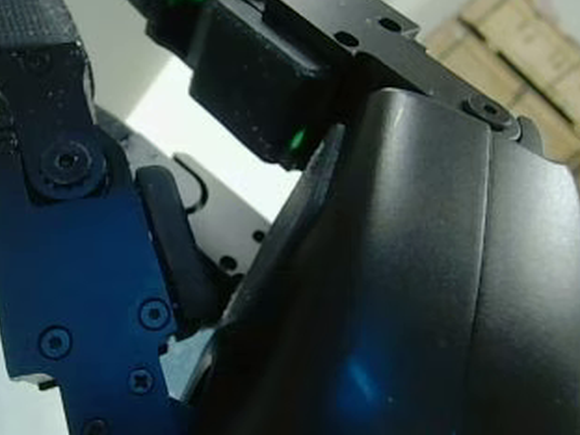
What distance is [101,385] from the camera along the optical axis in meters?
0.07

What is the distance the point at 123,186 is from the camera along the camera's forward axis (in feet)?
0.26

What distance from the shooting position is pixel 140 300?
0.07 meters

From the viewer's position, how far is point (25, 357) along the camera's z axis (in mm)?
71

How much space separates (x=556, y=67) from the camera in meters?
3.48

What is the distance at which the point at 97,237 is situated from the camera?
0.07 m
